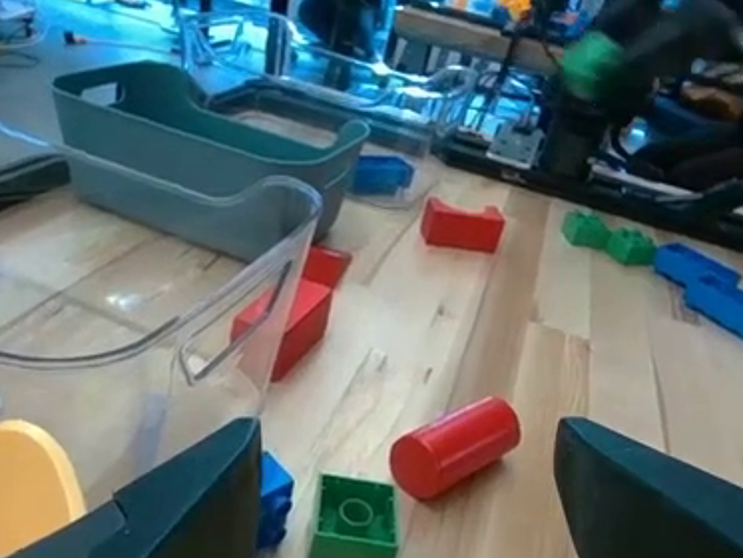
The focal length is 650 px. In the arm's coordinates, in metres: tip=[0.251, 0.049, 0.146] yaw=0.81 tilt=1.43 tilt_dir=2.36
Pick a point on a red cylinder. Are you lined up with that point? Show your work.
Red cylinder: pixel (455, 443)
Where the gripper would land, going straight down: below the picture
Offset right in the picture ≈ 0.055 m
Offset up in the picture ≈ 0.141 m
Picture right, in the arm's axes = (cos(yaw), sin(yaw)) = (cos(0.81), sin(0.81)) = (0.689, 0.724)
Picture up, in the arm's axes = (-sin(yaw), cos(yaw)) = (-0.724, 0.689)
Move = offset right · picture right + offset up · picture up = 0.055 · (0.689, 0.724) + 0.141 · (-0.724, 0.689) = (-0.064, 0.137) m
Goal = tip + move = (0.251, 0.049) + (-0.064, 0.137) = (0.187, 0.186) m
Length of the move = √((-0.064)² + 0.137²) = 0.151 m
Lined up (within 0.02 m)? 0.151 ≥ 0.02, so no
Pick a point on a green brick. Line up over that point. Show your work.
Green brick: pixel (355, 525)
Where the gripper would land, going straight down: below the picture
Offset right in the picture ≈ 0.012 m
Offset up in the picture ≈ 0.093 m
Picture right, in the arm's axes = (cos(yaw), sin(yaw)) = (cos(0.81), sin(0.81)) = (0.689, 0.724)
Picture up, in the arm's axes = (-sin(yaw), cos(yaw)) = (-0.724, 0.689)
Move = offset right · picture right + offset up · picture up = 0.012 · (0.689, 0.724) + 0.093 · (-0.724, 0.689) = (-0.059, 0.073) m
Goal = tip + move = (0.251, 0.049) + (-0.059, 0.073) = (0.192, 0.122) m
Length of the move = √((-0.059)² + 0.073²) = 0.094 m
Already lined up (within 0.02 m)? 0.094 ≥ 0.02, so no
